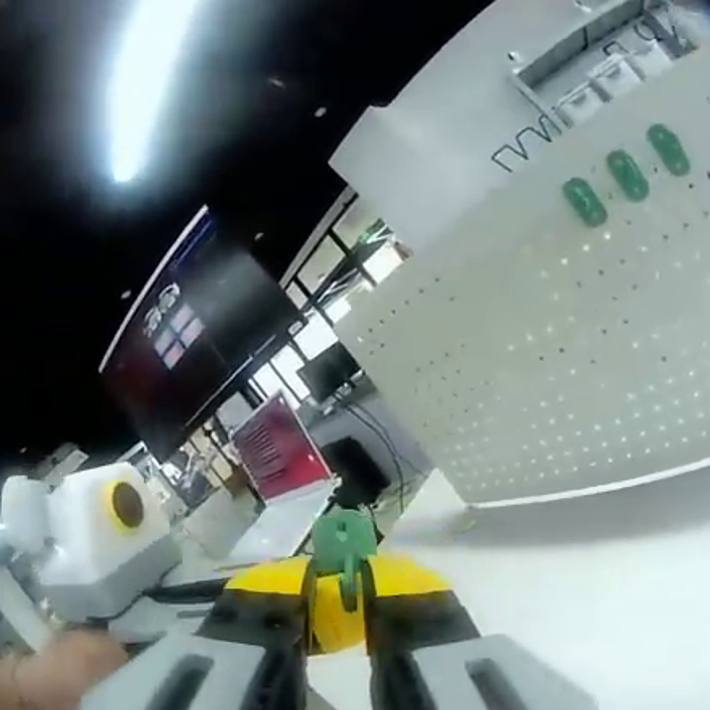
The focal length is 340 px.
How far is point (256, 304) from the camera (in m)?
0.654
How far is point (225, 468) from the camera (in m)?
4.570
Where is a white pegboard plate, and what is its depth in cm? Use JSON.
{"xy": [555, 355], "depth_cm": 29.5}
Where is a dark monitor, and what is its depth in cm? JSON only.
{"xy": [335, 364], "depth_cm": 302.0}
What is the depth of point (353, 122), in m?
2.301
